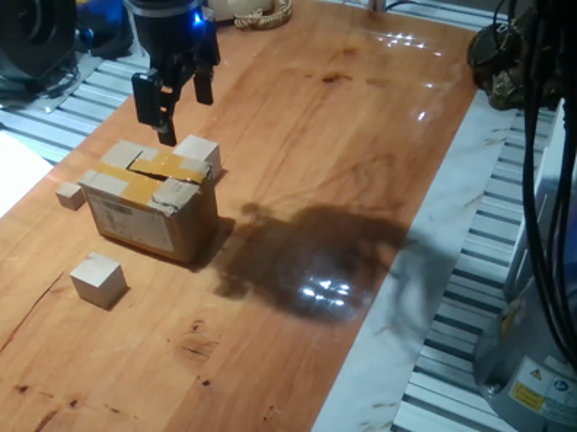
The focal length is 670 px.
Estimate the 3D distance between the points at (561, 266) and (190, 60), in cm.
46.6
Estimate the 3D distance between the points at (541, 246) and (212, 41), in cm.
44.7
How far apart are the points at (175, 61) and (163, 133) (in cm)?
8.3
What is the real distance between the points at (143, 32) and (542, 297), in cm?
50.4
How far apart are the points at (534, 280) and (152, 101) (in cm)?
45.3
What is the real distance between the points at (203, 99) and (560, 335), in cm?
50.7
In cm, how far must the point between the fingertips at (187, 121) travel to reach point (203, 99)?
4.3
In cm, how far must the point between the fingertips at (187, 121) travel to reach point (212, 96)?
4.7
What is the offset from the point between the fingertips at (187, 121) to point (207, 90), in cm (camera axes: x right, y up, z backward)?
2.5, 4.0, -0.7
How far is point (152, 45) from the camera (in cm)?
72.3
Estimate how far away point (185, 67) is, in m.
0.76
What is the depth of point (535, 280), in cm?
70.5
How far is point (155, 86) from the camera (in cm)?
72.7
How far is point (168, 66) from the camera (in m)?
0.74
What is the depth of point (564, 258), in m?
0.68
